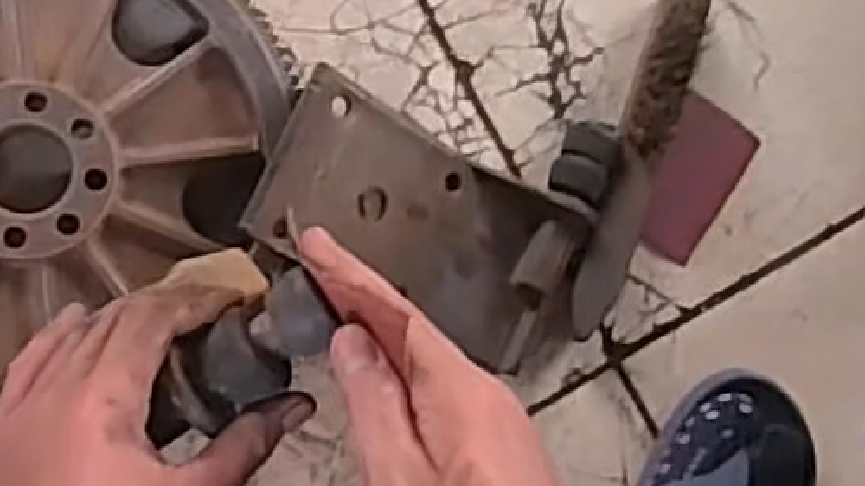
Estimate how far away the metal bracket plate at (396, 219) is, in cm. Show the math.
Edge pixels: (300, 91), (583, 245)
Actual size ≈ 19.2 cm
Size in the image = √((583 - 300)² + (245 - 91)²) = 322 px
Focal length ≈ 1130 px
Depth = focal length × actual size / size in the image = 1130 × 19.2 / 322 = 67.4 cm
